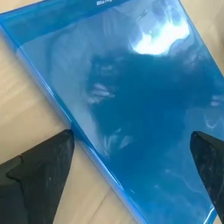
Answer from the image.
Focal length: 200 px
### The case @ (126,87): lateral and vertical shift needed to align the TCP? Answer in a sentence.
Shift 0.003 m left and 0.027 m up.

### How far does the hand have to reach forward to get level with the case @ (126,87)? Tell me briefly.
Close to 0.023 m.

